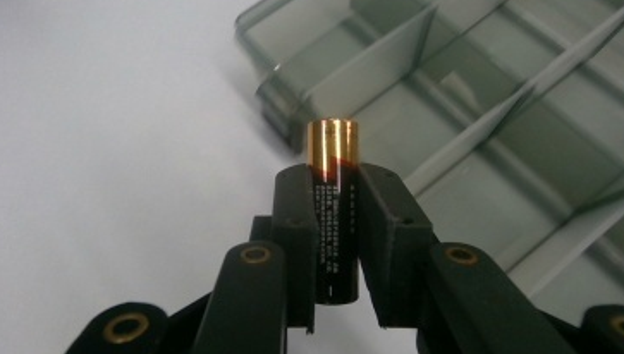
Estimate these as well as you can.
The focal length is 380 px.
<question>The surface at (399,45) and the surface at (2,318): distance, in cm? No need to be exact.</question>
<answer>~21 cm</answer>
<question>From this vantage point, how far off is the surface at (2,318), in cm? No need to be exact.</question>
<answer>~16 cm</answer>
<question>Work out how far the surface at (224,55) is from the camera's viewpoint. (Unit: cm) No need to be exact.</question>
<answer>~20 cm</answer>
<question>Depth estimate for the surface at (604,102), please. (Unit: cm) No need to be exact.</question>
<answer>~17 cm</answer>
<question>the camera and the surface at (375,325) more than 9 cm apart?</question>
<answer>Yes</answer>
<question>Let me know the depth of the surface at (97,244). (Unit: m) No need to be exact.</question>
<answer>~0.17 m</answer>
